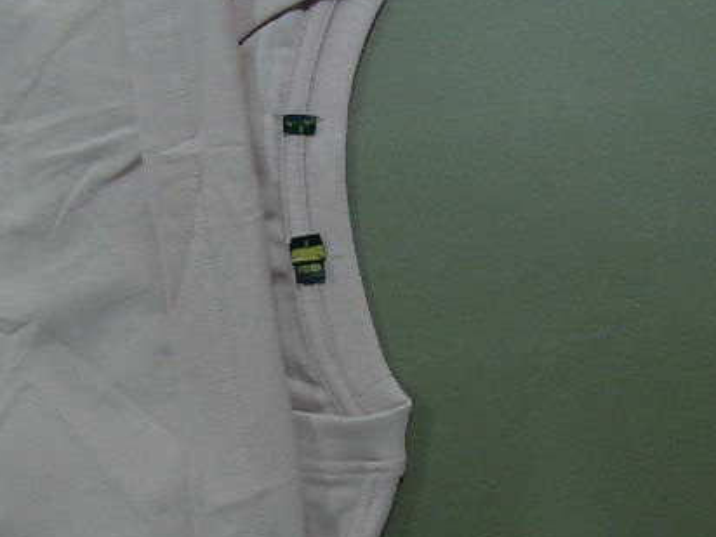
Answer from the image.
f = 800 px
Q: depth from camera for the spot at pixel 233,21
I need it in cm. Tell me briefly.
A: About 30.8 cm from the camera.
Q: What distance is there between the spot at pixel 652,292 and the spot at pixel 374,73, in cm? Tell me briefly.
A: ~13.0 cm
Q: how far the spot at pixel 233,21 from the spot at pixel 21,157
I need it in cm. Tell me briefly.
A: The distance is about 9.6 cm.
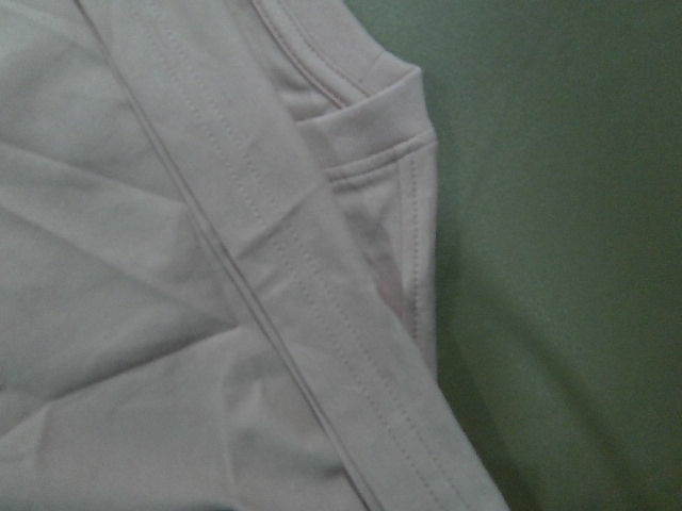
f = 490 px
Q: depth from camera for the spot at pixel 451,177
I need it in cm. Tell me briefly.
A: About 15.2 cm from the camera.
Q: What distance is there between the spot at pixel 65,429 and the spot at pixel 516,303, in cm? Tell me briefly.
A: ~13.8 cm
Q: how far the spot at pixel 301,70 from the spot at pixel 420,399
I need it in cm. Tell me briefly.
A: The distance is about 10.6 cm.
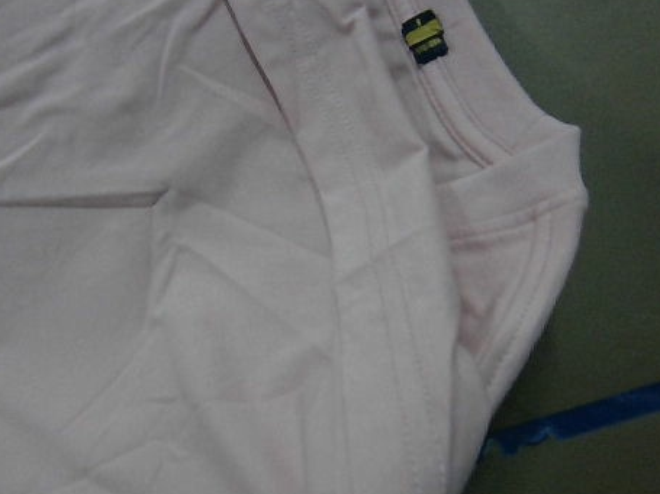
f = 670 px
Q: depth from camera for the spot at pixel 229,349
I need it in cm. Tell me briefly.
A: About 26.0 cm from the camera.
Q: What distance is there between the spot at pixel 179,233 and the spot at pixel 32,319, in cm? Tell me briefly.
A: ~7.7 cm
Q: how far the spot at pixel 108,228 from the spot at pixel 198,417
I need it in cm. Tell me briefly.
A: The distance is about 8.6 cm.
